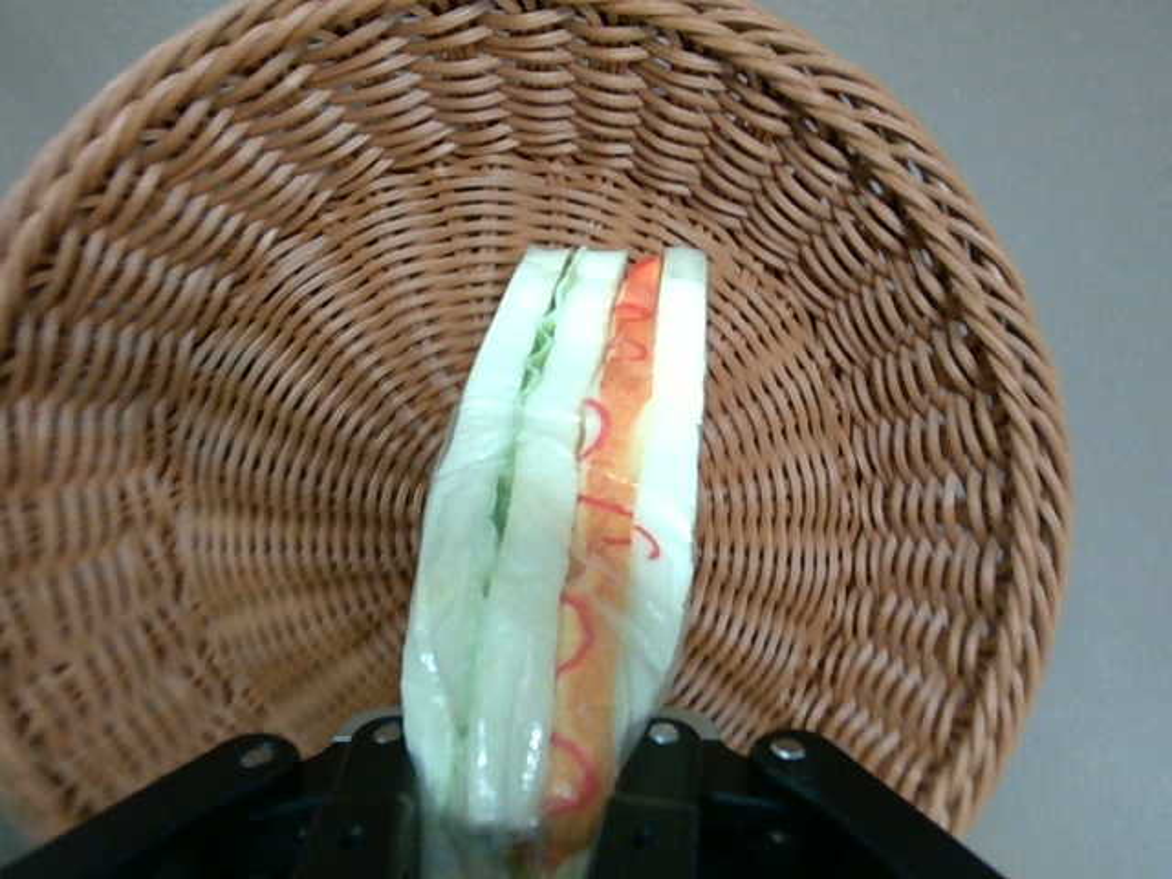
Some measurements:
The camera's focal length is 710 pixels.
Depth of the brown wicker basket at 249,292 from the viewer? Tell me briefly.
217 mm or so.

